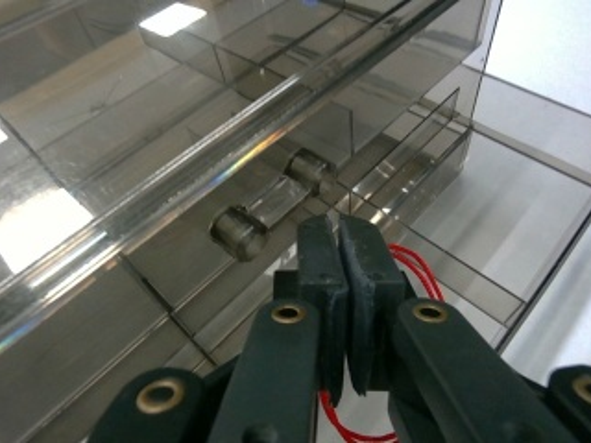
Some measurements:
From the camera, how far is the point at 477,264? 18.2 cm
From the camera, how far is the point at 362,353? 7.8 cm
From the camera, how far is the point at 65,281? 7.4 cm
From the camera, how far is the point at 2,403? 7.9 cm
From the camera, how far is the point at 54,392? 8.8 cm
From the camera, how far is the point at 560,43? 27.7 cm
